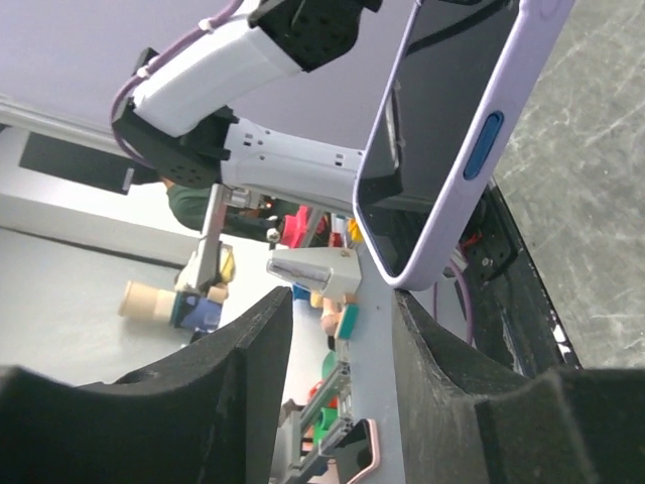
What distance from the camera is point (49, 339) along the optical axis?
2.804m

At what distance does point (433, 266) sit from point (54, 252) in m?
3.598

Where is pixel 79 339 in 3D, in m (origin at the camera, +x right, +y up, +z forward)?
(-1.520, -0.610, 2.861)

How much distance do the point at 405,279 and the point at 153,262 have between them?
11.536ft

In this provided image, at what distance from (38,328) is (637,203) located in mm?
3237

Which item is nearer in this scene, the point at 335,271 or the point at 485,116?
the point at 485,116

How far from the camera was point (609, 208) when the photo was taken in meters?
0.384

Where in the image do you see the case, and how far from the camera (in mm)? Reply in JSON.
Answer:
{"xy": [454, 198], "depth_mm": 119}

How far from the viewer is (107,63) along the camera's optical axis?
732 mm

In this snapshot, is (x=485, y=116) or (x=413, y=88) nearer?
(x=485, y=116)

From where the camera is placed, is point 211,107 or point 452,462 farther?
point 211,107

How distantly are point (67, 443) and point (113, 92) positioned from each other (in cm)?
84.0

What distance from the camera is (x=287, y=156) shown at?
494 millimetres

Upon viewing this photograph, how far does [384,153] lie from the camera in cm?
16.9

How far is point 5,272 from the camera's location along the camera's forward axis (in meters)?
2.976

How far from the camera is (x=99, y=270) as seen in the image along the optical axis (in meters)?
3.220

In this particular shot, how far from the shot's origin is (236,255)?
325.3cm

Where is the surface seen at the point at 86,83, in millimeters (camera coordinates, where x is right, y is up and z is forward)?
(-392, 265, 756)
